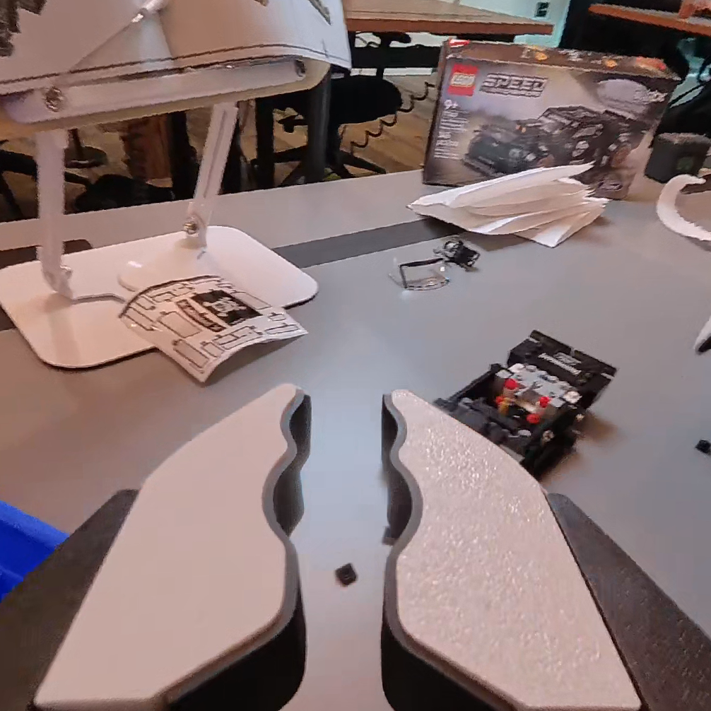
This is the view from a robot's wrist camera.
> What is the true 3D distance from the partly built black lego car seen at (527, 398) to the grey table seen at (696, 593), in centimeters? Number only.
14.3
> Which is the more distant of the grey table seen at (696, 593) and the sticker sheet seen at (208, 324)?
sticker sheet
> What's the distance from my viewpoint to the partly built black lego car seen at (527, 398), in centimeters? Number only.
36.6
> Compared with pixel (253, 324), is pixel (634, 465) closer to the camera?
yes
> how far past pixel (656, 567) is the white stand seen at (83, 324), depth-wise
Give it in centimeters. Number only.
13.6
